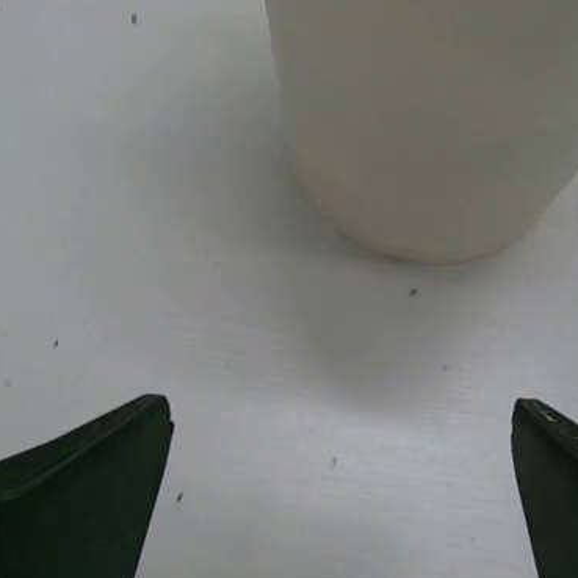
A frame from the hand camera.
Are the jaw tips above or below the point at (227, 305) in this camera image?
Below
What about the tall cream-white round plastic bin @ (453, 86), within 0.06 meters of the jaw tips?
Nope
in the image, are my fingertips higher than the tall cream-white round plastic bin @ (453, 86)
Nope
